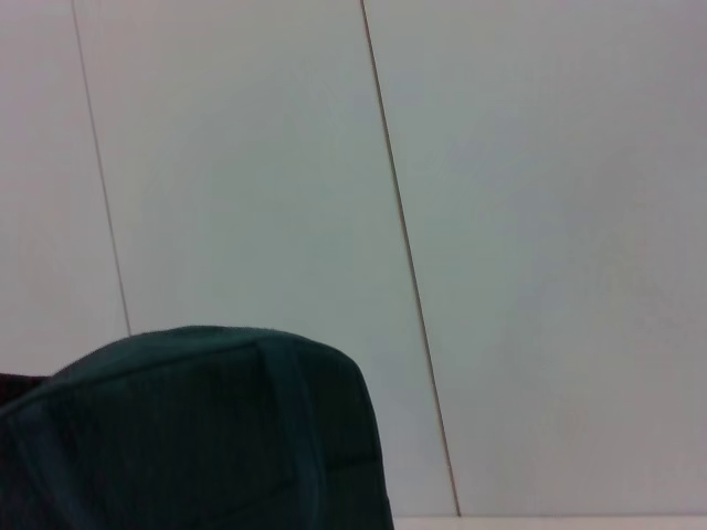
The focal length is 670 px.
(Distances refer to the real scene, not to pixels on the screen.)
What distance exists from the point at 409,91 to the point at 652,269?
24.4 cm

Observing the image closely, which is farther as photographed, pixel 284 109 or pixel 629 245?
pixel 284 109

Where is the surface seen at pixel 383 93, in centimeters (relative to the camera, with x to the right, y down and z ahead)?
(2.0, -15.3, 58.7)

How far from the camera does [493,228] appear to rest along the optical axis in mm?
549

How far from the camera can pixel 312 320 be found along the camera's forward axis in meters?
0.64

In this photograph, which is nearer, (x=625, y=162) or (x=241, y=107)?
(x=625, y=162)

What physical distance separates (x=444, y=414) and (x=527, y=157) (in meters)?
0.23

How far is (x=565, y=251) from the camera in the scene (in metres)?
0.52

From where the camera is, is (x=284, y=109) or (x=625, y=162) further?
(x=284, y=109)

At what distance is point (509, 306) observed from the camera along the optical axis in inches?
21.55

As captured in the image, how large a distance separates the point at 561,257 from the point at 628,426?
0.451 ft

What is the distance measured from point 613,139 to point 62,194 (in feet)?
2.00

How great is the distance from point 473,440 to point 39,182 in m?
0.59

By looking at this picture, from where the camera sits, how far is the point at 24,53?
0.80 meters

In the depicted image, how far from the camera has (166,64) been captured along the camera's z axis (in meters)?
0.70

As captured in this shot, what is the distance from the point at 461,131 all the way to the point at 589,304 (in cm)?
17.3

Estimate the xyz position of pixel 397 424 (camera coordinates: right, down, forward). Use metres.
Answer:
(0.033, 0.143, 0.609)

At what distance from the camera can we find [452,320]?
0.57 m

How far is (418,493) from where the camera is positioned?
1.988 ft

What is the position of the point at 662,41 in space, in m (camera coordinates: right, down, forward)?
(0.213, -0.160, 0.478)

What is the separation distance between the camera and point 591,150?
508 millimetres
